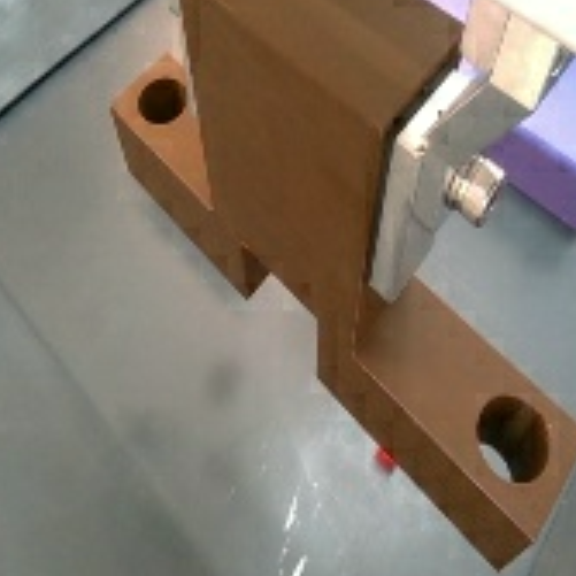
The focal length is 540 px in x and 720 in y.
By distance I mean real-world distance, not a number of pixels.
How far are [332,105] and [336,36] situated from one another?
1.4 centimetres

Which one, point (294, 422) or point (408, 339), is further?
point (294, 422)

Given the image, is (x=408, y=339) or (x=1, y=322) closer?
(x=408, y=339)

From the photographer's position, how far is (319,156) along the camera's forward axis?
0.394ft

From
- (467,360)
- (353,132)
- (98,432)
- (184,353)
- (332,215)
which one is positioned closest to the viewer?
(353,132)

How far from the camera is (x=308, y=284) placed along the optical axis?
0.157 metres

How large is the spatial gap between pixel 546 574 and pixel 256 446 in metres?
0.203

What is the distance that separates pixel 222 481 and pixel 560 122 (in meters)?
0.350

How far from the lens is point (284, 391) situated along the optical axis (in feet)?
1.360

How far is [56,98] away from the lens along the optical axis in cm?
53.6

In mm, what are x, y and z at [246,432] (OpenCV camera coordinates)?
(-31, 81, 402)

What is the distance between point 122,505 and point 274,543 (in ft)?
0.342

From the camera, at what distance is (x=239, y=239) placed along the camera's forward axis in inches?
7.01

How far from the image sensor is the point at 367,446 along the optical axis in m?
0.398

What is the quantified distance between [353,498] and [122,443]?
17.2 centimetres

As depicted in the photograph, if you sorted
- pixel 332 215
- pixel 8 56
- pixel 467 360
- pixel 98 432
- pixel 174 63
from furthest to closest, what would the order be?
pixel 8 56, pixel 98 432, pixel 174 63, pixel 467 360, pixel 332 215

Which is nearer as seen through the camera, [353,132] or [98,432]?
[353,132]

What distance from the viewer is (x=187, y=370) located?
0.421 m

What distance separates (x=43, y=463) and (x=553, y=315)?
15.45 inches

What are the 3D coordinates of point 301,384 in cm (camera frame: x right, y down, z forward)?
(1.1, 5.6, 41.7)

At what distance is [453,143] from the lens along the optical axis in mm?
105

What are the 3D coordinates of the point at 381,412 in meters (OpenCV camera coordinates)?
(0.028, 0.029, 0.166)

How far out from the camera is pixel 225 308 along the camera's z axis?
442mm
